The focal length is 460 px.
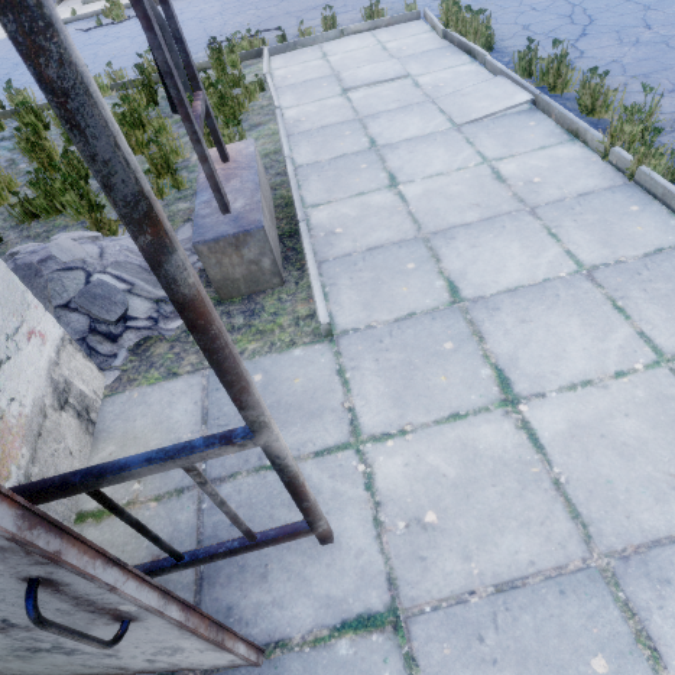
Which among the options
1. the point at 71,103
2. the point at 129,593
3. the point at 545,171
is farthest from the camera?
the point at 545,171

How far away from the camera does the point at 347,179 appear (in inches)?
208

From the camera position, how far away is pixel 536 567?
2.11 metres

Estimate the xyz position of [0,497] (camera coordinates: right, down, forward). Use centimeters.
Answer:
(-65, 32, 92)

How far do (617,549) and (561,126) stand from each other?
15.5 ft

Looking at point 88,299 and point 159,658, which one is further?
point 88,299

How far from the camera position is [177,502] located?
2.79m

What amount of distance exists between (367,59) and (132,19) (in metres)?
10.1

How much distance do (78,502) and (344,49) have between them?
8624 mm

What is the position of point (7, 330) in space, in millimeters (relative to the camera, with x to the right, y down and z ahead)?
(-1904, -25, 2836)

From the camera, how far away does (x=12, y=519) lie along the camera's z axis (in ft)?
3.07

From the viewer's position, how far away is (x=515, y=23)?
8.05m

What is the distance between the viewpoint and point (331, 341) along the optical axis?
3.51m

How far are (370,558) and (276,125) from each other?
6.08m

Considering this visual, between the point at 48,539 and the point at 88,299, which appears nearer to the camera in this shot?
the point at 48,539

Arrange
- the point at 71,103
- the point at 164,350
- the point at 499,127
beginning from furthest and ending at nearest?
the point at 499,127 → the point at 164,350 → the point at 71,103

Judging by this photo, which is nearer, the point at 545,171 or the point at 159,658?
the point at 159,658

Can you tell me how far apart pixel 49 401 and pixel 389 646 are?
2473 millimetres

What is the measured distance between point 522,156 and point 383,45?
4.92 m

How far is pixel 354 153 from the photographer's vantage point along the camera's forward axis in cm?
570

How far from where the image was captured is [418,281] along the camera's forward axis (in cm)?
382

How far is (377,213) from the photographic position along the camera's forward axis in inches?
184

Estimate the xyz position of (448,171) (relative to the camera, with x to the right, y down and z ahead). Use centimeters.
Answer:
(120, -174, 499)
